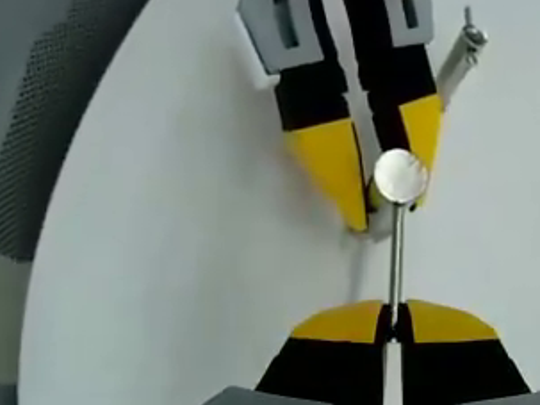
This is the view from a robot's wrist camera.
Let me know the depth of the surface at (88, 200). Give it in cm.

The depth is 19.7 cm.

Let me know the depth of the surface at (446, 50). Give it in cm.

The depth is 21.1 cm.

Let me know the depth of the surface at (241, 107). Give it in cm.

The depth is 20.6 cm.

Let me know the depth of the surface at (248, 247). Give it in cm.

The depth is 18.5 cm.

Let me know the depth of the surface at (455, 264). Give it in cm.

The depth is 17.4 cm.

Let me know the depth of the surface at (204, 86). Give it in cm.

The depth is 21.2 cm.

